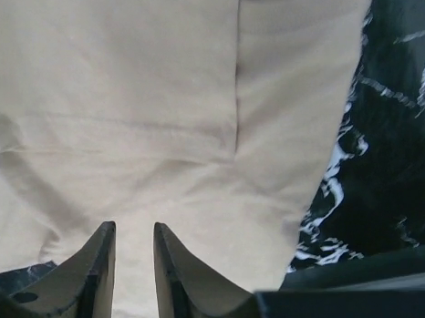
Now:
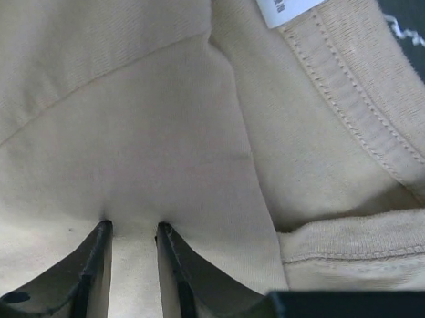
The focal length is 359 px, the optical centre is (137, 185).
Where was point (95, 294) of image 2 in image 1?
on the gripper
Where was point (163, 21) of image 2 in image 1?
out of view
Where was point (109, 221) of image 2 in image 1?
moved
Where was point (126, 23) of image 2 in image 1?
out of view
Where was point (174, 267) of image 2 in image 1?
on the gripper
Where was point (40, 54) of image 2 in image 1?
out of view
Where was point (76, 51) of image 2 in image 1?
out of view
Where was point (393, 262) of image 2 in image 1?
out of view
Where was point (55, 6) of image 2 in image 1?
out of view
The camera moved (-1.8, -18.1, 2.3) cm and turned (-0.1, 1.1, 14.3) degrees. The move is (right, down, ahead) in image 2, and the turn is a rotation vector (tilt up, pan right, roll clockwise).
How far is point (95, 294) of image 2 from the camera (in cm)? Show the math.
Same point in image 1: it moves with the camera, so can't triangulate
Depth ≈ 9.5 cm
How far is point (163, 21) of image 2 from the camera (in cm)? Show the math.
Same point in image 1: out of view, so can't triangulate
Depth ≈ 11.2 cm
